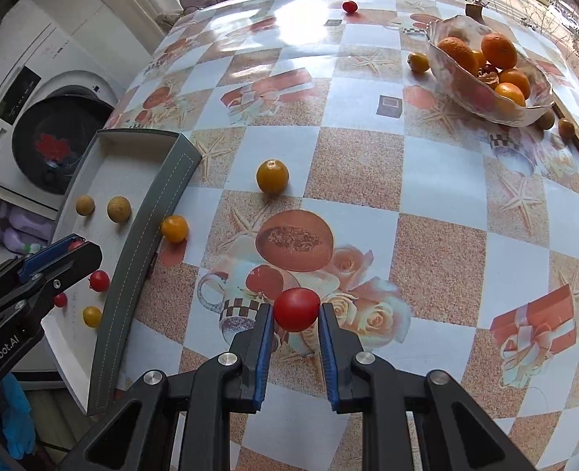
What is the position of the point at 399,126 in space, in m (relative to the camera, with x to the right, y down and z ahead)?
(0.084, -0.085, 0.165)

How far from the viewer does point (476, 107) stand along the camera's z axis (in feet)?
0.43

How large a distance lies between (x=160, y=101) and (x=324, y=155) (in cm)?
25.3

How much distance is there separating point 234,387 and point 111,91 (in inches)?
46.24

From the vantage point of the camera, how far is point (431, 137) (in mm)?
155

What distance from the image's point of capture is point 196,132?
22.3cm

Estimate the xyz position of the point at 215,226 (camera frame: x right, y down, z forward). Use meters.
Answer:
(-0.056, -0.007, 0.184)

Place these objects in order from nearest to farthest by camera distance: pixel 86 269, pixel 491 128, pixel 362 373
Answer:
1. pixel 362 373
2. pixel 86 269
3. pixel 491 128

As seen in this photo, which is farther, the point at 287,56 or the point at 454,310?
the point at 287,56

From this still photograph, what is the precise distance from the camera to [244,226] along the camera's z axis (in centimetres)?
17.6

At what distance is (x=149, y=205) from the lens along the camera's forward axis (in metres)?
0.17

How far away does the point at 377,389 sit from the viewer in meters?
0.06

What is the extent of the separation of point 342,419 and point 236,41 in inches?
16.70

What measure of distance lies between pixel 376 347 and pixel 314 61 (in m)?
0.26

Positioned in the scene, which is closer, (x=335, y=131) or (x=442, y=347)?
(x=442, y=347)

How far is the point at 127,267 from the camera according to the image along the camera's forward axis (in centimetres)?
16.7

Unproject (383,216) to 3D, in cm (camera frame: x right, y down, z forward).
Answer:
(6.0, -1.3, 15.1)

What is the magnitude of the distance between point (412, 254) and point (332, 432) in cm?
12.6

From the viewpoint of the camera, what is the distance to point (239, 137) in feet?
0.67

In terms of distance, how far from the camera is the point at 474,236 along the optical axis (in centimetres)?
13.0

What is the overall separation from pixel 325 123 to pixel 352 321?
147 millimetres

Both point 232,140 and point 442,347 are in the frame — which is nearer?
point 442,347

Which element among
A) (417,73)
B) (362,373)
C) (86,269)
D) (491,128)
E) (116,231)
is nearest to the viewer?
(362,373)
